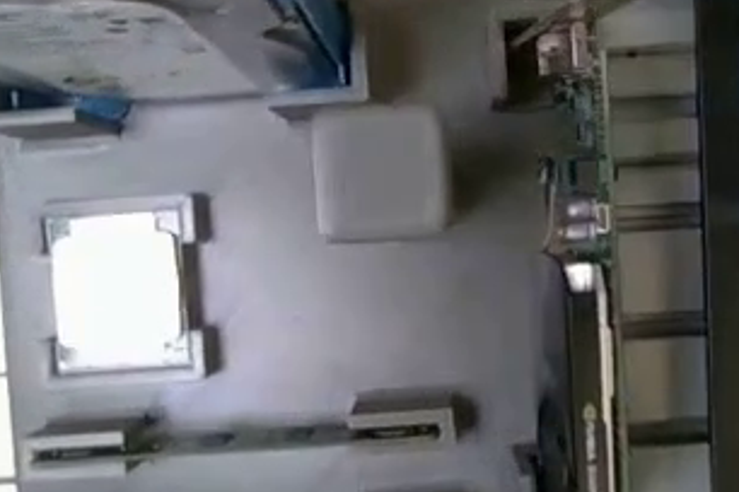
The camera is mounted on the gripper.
To grasp the square metal processor socket at 119,264, the gripper must open about 1.9 in.
